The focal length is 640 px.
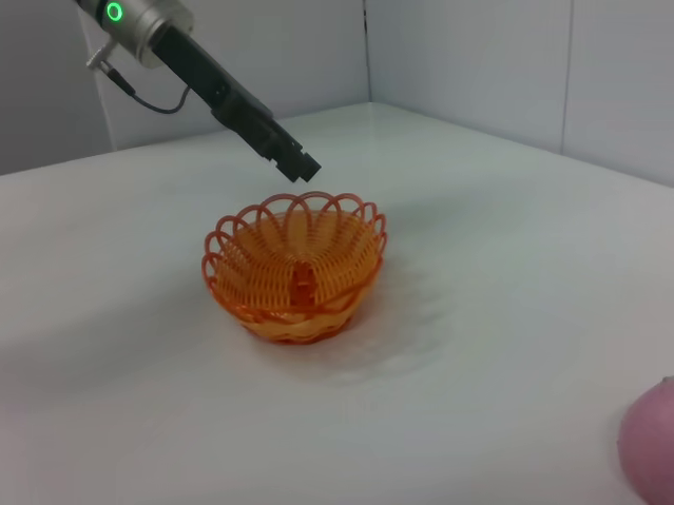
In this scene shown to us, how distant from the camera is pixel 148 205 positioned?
68.8 centimetres

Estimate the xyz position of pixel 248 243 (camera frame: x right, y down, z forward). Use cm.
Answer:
(-6.4, -0.7, 46.3)

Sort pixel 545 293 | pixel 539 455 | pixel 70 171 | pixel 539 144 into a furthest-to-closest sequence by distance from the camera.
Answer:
pixel 70 171 > pixel 539 144 > pixel 545 293 > pixel 539 455

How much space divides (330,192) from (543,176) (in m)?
0.218

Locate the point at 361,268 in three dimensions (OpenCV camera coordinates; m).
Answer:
(0.016, 0.011, 0.429)

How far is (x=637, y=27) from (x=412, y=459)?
1.562 ft

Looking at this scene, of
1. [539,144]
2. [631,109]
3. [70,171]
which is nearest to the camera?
[631,109]

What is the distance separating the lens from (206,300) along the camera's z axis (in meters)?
0.477

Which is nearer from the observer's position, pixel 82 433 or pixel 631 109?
pixel 82 433

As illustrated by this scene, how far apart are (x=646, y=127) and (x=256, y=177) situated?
40.9 centimetres

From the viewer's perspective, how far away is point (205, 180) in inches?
29.45

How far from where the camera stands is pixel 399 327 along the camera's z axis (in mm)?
419

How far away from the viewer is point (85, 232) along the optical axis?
63.2 centimetres

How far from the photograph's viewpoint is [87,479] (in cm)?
32.0

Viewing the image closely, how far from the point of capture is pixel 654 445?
264 mm

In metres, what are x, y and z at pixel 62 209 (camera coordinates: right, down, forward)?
(-0.298, -0.047, 0.703)

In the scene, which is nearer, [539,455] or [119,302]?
[539,455]

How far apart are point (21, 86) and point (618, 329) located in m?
0.976

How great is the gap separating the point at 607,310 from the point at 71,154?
0.861 m

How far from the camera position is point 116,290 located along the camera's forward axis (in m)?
0.508

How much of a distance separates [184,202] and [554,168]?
1.288 ft

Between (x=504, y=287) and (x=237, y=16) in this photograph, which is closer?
(x=504, y=287)

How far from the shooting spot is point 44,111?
3.316ft
